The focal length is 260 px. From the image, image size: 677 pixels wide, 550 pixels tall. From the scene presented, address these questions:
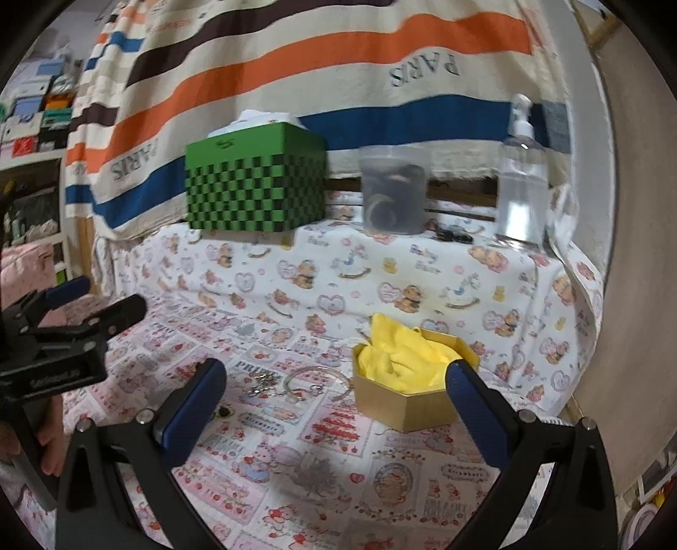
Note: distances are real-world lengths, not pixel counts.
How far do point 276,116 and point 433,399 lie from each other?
0.366 metres

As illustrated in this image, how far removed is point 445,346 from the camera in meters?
0.259

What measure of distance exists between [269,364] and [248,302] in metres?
0.128

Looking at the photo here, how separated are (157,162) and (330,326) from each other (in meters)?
0.415

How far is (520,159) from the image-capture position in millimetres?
232

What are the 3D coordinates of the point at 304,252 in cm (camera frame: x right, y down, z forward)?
(-4.0, -4.1, 31.8)

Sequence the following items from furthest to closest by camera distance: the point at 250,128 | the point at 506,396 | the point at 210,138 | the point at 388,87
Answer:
1. the point at 388,87
2. the point at 210,138
3. the point at 250,128
4. the point at 506,396

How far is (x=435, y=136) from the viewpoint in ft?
0.943

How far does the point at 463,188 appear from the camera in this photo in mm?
391

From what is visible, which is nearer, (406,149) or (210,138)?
(406,149)

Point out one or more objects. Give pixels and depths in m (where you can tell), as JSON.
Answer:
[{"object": "gold box", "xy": [405, 410], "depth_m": 0.180}, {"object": "bangle", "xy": [315, 383]}]

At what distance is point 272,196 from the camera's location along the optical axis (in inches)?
11.11

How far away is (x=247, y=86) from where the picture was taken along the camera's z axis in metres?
0.335

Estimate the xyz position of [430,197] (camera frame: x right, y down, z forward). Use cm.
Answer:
(14.4, -13.6, 36.5)

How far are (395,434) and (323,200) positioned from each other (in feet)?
1.099

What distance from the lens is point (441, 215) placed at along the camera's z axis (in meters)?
0.352

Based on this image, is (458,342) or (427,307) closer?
(458,342)

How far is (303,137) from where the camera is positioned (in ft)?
0.965
